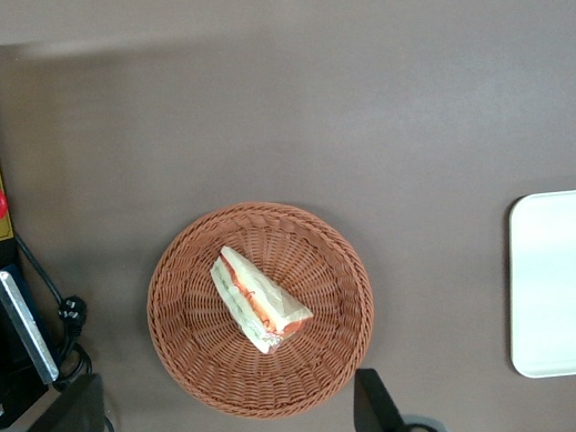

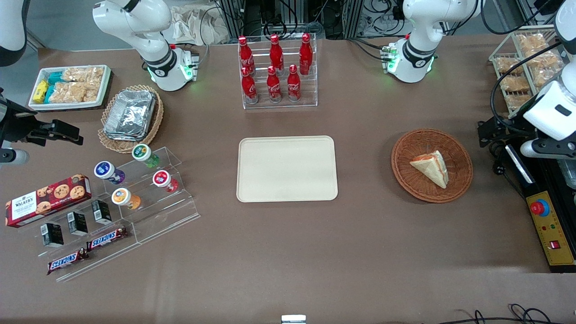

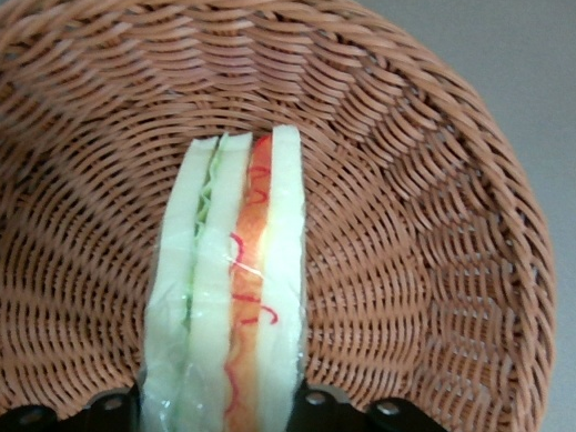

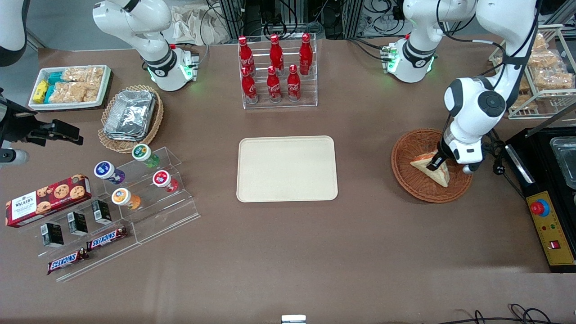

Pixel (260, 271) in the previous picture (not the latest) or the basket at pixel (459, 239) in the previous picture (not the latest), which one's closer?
pixel (260, 271) in the previous picture (not the latest)
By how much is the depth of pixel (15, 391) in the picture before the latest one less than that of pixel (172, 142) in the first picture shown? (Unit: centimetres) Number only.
37.8
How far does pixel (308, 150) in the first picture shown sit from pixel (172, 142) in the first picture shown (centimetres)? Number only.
18.2
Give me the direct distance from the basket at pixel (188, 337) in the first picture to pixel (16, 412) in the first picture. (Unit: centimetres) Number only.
23.0
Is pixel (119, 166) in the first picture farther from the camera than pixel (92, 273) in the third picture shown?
yes
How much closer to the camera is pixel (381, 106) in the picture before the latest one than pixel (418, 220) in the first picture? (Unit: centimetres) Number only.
40.8
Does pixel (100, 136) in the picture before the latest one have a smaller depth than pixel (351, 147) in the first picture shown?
yes
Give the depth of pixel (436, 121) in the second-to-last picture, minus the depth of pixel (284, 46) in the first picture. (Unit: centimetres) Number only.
-39.1
